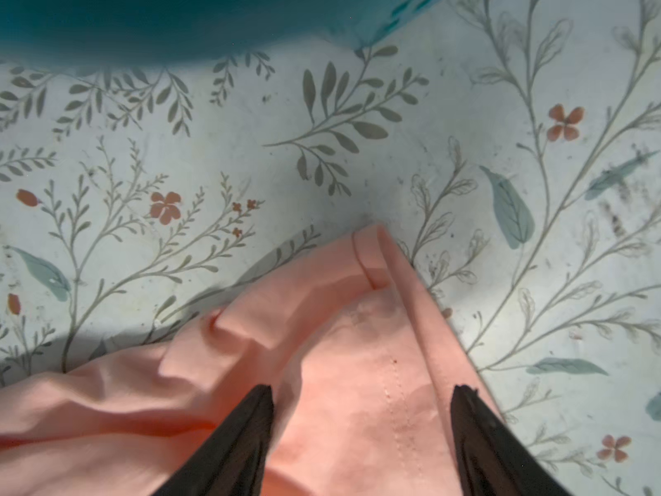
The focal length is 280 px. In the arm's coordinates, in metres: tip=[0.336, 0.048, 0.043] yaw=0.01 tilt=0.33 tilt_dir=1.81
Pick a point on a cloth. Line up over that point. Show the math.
Cloth: pixel (367, 445)
Spot straight below the gripper: (363, 363)
Gap right in the picture ~ 0.002 m
Gap up in the picture ~ -0.042 m
Picture right, in the arm's axes = (cos(yaw), sin(yaw)) = (cos(0.01), sin(0.01)) = (1.000, 0.010)
Picture up, in the arm's axes = (-sin(yaw), cos(yaw)) = (-0.010, 1.000)
Move = gap right * picture right + gap up * picture up = 0.002 * (1.000, 0.010) + (-0.042) * (-0.010, 1.000) = (0.002, -0.042) m
Target = tip + move = (0.336, 0.048) + (0.002, -0.042) = (0.338, 0.006) m
Distance to move = sqrt(0.002**2 + (-0.042)**2) = 0.042 m
Lined up before moving (within 0.02 m)? 0.042 >= 0.02, so no
